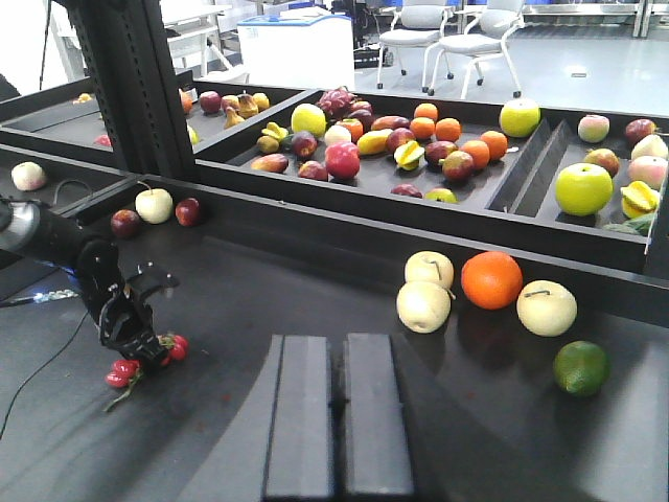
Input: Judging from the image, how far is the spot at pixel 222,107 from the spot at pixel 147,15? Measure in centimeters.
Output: About 80.4 cm
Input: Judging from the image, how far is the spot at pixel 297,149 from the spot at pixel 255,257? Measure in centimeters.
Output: About 49.8 cm
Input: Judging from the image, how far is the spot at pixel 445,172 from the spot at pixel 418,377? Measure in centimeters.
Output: About 118.5 cm
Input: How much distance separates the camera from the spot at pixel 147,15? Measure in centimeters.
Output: About 109.8 cm
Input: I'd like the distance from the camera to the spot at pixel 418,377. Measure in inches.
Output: About 3.9 in
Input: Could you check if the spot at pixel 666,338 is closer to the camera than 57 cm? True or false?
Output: False
